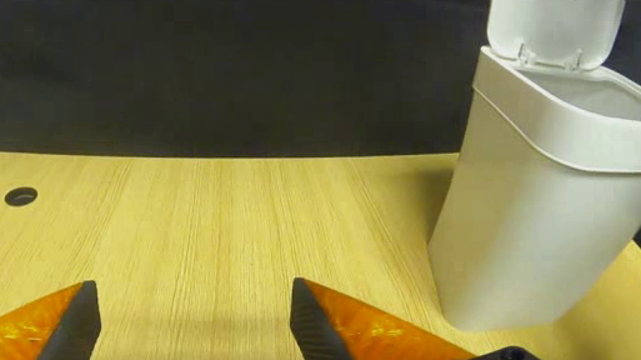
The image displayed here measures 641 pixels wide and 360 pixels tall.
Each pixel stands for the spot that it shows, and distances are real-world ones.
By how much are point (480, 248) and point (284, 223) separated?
0.240m

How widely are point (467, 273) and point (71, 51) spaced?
21.24 inches

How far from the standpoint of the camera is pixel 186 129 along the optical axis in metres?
0.530

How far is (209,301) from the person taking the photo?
0.365m

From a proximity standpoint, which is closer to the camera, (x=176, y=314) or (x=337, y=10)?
(x=176, y=314)

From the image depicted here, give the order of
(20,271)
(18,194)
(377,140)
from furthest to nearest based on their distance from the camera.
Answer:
(377,140), (18,194), (20,271)

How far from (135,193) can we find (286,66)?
0.903 ft

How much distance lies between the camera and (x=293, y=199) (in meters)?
0.531

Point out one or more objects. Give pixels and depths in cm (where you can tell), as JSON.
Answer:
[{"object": "white garbage bin", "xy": [550, 211]}, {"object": "pale wooden bench", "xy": [169, 236], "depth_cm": 42.9}]

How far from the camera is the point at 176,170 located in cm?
54.6

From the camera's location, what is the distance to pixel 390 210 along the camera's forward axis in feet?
1.771

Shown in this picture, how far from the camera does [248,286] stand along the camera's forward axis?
0.392 metres

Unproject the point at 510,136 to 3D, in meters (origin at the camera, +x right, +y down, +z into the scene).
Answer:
(0.158, -0.032, 0.302)

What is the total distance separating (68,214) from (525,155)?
1.612 ft

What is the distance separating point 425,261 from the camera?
460 mm

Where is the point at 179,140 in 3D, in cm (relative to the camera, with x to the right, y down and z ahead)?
(-20.0, -6.2, 54.0)

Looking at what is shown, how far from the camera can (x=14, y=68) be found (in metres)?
0.398

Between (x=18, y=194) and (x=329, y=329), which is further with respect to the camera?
(x=18, y=194)
